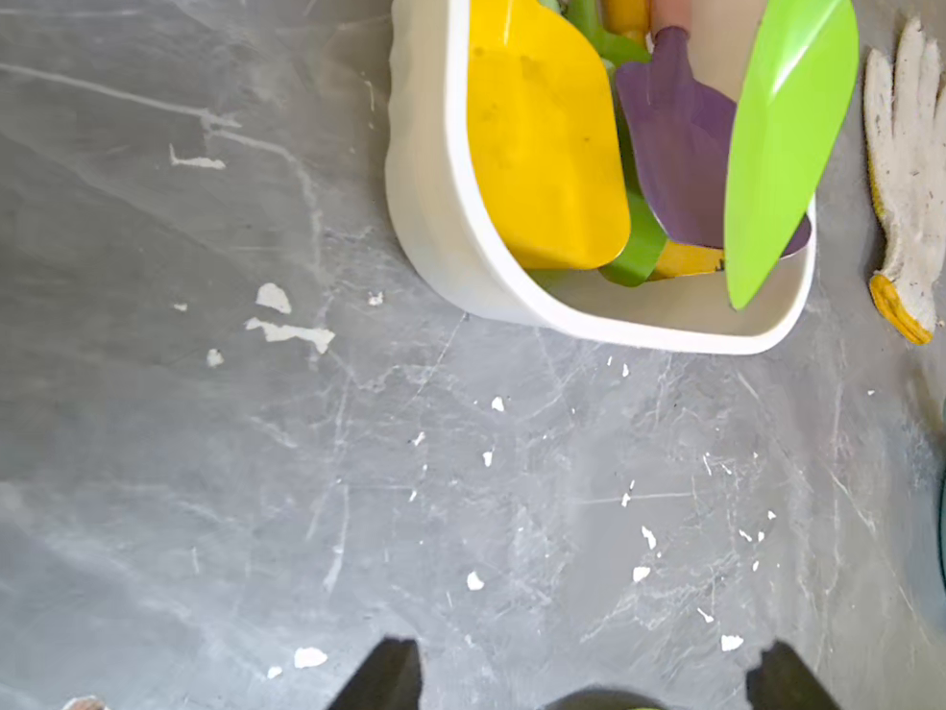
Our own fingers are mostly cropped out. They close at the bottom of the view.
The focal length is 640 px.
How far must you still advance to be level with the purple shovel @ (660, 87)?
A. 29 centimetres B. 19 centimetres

B

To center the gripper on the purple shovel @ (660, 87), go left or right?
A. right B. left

A

